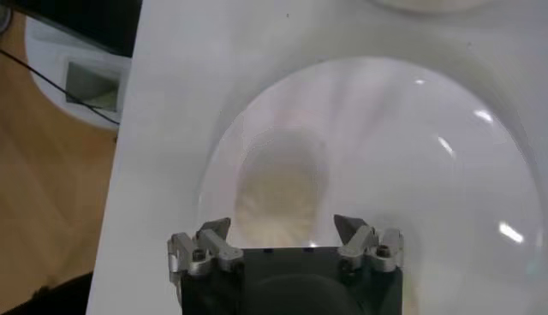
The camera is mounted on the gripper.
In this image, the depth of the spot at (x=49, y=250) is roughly 108 cm.
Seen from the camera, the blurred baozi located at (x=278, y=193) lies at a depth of 29 cm.
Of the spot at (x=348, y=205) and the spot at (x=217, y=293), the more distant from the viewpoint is the spot at (x=348, y=205).
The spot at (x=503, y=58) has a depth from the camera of 29 cm.
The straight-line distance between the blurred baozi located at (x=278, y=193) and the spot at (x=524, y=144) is 25 cm.
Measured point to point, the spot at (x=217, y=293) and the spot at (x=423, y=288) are 24 cm apart.
